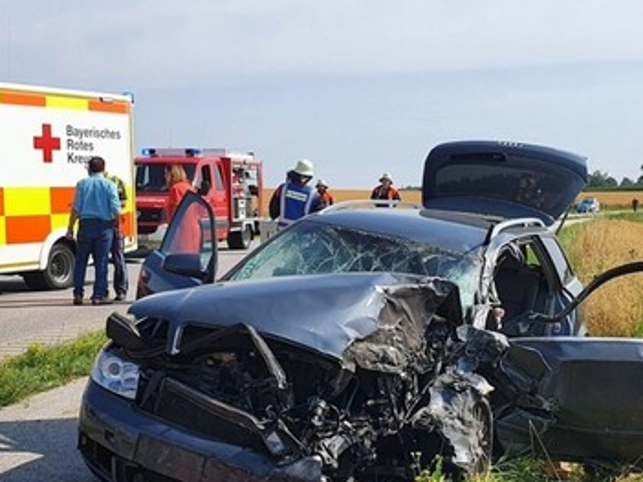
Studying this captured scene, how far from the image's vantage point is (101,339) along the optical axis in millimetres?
10169

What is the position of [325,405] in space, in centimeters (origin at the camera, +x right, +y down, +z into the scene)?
(2, 71, 481)

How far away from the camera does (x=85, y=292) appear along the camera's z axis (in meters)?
16.4

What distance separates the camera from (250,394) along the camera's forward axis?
485 centimetres

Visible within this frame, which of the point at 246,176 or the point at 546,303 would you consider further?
the point at 246,176

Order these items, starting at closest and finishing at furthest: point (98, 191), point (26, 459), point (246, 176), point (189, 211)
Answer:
point (26, 459) → point (189, 211) → point (98, 191) → point (246, 176)

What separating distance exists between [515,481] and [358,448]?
3.30ft

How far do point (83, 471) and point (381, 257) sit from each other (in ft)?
6.54

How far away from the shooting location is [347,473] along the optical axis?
484 centimetres

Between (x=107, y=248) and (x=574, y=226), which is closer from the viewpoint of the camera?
(x=107, y=248)

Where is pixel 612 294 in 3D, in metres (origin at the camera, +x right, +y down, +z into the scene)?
(2.75, 0.50, 10.34)

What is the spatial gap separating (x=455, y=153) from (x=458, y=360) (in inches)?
142

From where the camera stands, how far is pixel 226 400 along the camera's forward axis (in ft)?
16.0

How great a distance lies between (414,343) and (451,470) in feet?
2.02

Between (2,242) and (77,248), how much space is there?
5.46ft

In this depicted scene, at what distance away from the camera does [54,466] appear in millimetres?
6212

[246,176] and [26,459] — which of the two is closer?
[26,459]

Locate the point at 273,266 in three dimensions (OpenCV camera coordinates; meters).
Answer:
(-0.27, 0.15, 6.64)

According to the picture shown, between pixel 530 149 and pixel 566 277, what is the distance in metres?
1.49

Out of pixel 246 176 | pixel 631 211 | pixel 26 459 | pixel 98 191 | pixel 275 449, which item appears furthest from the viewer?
pixel 631 211

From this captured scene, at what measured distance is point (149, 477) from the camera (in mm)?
5056

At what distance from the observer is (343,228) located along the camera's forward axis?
269 inches

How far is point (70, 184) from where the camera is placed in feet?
53.8
